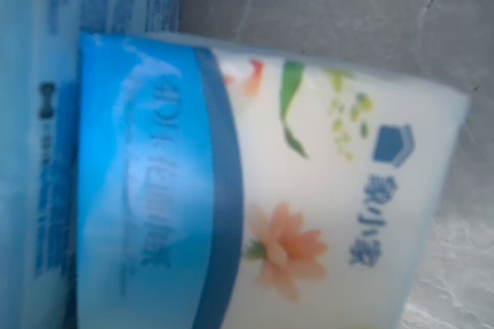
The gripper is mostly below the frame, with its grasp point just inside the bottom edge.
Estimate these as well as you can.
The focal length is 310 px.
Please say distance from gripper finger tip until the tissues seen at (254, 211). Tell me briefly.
Looks like 2.4 in.
